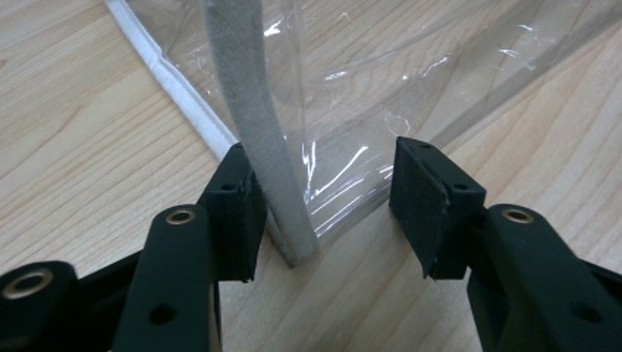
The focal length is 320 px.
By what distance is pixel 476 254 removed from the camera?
0.068 m

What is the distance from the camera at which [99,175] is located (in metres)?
0.124

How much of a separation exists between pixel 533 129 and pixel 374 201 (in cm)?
6.7

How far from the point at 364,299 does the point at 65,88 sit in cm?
16.2

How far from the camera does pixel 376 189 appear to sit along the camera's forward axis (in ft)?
0.362

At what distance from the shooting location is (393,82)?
0.133m

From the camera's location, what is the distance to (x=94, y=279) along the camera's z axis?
0.060 m

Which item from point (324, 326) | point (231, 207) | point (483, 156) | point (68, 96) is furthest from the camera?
point (68, 96)

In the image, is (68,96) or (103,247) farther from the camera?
(68,96)

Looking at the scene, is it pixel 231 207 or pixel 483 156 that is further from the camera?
pixel 483 156

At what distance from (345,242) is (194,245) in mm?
55

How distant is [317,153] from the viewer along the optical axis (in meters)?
0.111

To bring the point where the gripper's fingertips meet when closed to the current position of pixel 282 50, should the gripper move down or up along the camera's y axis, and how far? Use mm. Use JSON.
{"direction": "up", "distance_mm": 51}

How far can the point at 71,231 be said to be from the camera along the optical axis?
115mm

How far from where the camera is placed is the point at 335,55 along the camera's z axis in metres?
0.142

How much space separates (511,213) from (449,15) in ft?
0.389

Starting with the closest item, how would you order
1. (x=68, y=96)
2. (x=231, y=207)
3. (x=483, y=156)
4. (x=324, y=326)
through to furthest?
(x=231, y=207)
(x=324, y=326)
(x=483, y=156)
(x=68, y=96)

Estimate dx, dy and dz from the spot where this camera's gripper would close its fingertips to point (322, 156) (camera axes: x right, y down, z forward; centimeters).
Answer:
(-0.1, -0.2, 0.4)

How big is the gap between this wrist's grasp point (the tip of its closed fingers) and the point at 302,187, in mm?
11

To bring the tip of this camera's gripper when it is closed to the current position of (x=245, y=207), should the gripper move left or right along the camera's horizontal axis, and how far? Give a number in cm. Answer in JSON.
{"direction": "left", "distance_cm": 2.0}

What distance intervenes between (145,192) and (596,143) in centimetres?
16.6

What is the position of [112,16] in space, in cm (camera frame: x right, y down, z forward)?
(-10.6, -8.5, 16.9)

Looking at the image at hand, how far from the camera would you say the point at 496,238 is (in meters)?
0.062

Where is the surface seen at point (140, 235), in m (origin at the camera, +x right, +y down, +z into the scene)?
(-0.060, 0.021, 0.111)

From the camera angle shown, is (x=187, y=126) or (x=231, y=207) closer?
(x=231, y=207)

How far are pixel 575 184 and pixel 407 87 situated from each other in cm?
6.8

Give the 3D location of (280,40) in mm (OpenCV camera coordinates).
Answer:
(-14, -62, 145)
